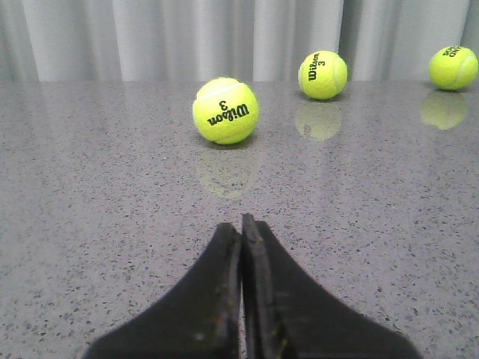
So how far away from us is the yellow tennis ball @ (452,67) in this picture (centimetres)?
53.5 cm

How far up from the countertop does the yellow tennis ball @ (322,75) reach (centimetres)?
6.0 cm

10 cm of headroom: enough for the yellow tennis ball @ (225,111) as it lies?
Yep

